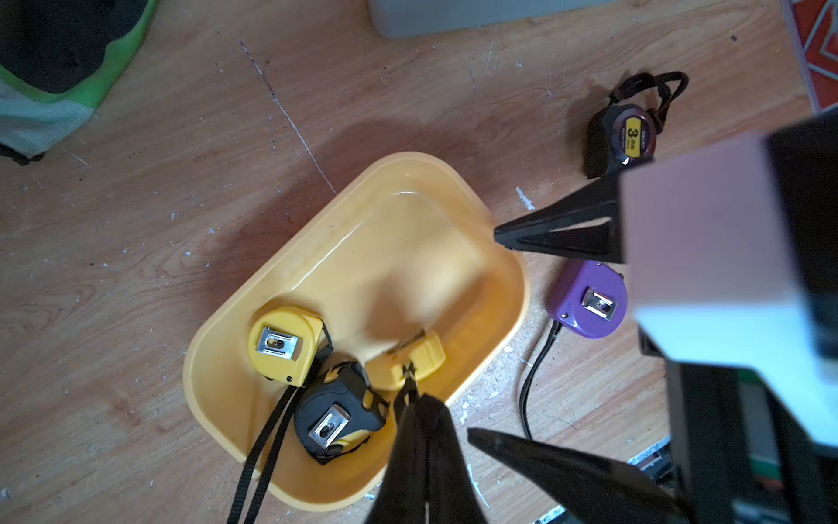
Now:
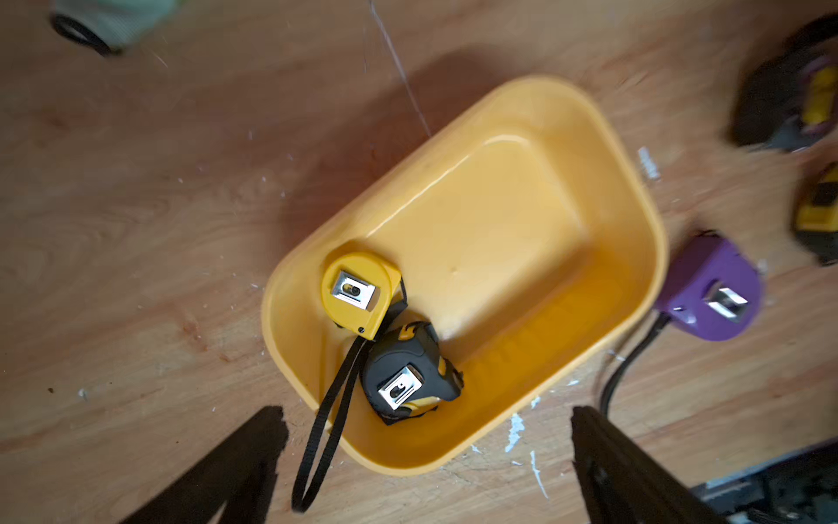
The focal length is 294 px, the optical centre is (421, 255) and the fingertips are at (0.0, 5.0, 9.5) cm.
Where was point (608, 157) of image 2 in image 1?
[473, 205]
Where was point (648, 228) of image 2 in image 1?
[513, 256]
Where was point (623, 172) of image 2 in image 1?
[485, 216]
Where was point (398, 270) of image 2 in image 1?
[320, 319]
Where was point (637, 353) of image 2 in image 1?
[541, 359]
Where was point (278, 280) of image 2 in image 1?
[197, 346]
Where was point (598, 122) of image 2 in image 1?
[456, 180]
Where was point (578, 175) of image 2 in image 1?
[463, 218]
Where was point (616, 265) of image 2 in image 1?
[501, 287]
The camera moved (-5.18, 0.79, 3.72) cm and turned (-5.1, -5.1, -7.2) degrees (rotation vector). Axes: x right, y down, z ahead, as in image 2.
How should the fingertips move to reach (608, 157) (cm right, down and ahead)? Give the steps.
Same point in image 1: (473, 205)
Lens distortion: small
Without the rotation = (473, 205) rotated by (5.1, 5.1, 7.2) degrees = (510, 185)
Parallax in x = 510 - 608 = -98 px
Pixels from centre = 510 - 421 = 89 px
Depth = (focal length * move right - pixels from centre * move ahead) / parallax = (294 * (-5.18) - 89 * 3.72) / (-98) = (-1522.92 - 331.08) / (-98) = -1854 / (-98) = 18.9 cm
Right of the camera: about 12.0 cm
Down from the camera: about -5.9 cm
From the fingertips = (right, down, depth) - fingertips = (12.0, -5.9, 18.9) - (0.0, 5.0, 9.5) = (12.0, -10.9, 9.4) cm
Between the fingers? no
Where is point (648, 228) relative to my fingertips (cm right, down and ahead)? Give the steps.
Same point in image 1: (513, 256)
Lens distortion: small
Without the rotation = (513, 256) rotated by (5.1, 5.1, 7.2) degrees = (544, 243)
Parallax in x = 544 - 648 = -104 px
Pixels from centre = 544 - 421 = 123 px
Depth = (focal length * move right - pixels from centre * move ahead) / parallax = (294 * (-5.18) - 123 * 3.72) / (-104) = (-1522.92 - 457.56) / (-104) = -1980.48 / (-104) = 19.0 cm
Right of the camera = (x - centre x) * depth / focal length = (648 - 421) * 19.0 / 294 = 14.7 cm
Down from the camera = (y - centre y) * depth / focal length = (228 - 255) * 19.0 / 294 = -1.7 cm
From the fingertips = (right, down, depth) - fingertips = (14.7, -1.7, 19.0) - (0.0, 5.0, 9.5) = (14.7, -6.7, 9.5) cm
Between the fingers? no
